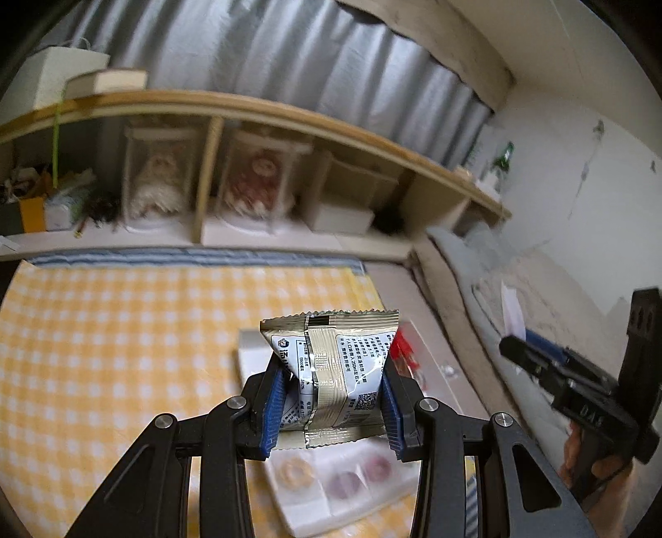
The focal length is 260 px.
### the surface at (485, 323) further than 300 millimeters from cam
yep

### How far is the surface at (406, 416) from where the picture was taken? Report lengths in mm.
72 millimeters

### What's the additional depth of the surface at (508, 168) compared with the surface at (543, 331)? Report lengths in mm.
312 millimeters

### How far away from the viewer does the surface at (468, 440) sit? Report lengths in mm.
62 millimeters

